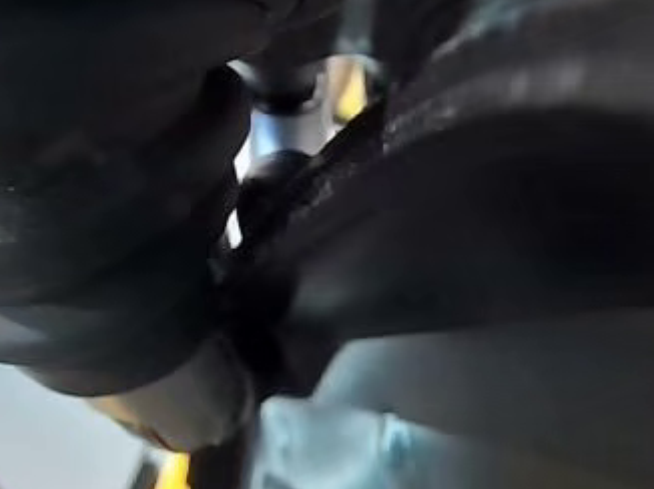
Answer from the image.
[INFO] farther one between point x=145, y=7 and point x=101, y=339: Point x=101, y=339.
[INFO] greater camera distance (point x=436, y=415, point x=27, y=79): Point x=436, y=415.
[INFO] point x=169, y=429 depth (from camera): 3.6in.
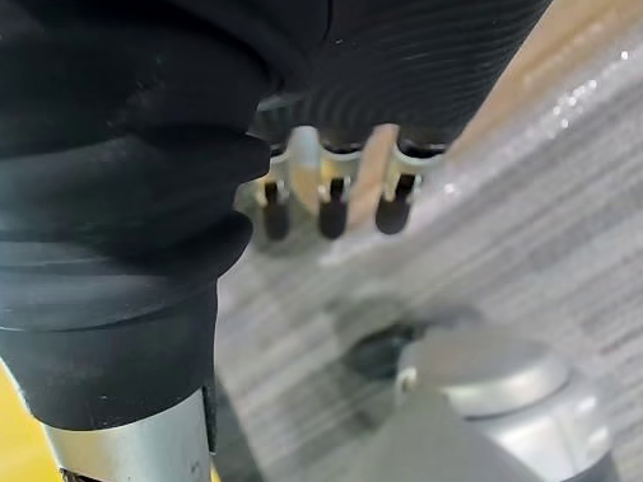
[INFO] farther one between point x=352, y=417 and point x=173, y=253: Point x=352, y=417.
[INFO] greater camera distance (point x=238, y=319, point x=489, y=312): Point x=238, y=319.
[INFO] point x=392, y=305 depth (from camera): 22.2in.
